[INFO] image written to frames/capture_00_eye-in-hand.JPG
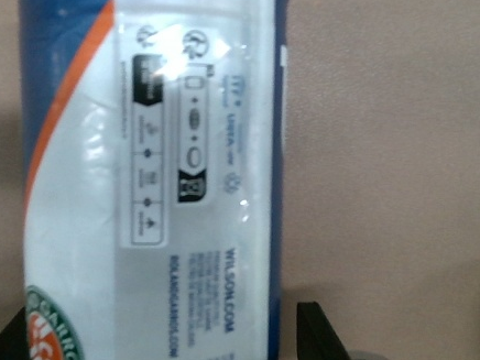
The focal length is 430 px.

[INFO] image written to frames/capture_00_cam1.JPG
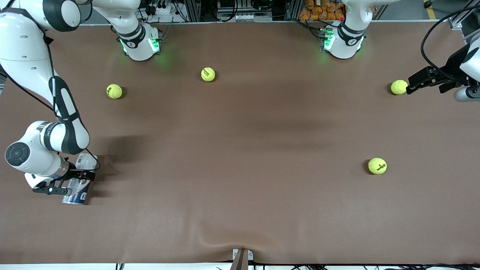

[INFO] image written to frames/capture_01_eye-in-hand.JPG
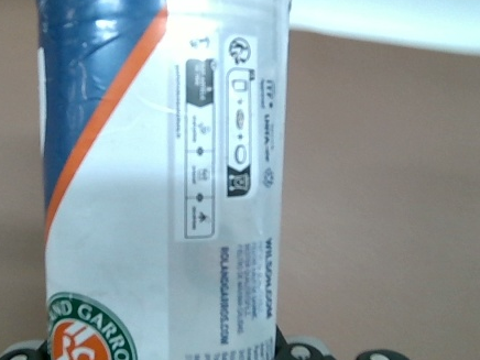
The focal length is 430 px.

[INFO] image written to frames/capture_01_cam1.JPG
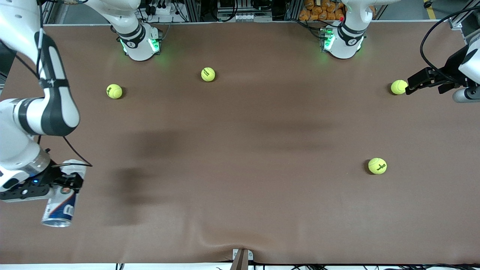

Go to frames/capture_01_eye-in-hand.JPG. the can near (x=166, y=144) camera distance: 100mm
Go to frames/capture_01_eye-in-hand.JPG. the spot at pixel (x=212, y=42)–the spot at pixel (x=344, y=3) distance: 384mm
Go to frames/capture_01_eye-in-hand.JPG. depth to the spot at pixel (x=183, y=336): 105mm
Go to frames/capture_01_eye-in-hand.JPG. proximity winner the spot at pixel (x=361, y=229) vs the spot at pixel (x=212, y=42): the spot at pixel (x=212, y=42)
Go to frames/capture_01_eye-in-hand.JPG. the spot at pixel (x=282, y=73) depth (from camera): 116mm
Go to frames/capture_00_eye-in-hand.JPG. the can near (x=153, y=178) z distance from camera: 93mm
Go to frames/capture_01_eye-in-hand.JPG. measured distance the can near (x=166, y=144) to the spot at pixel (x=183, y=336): 47mm
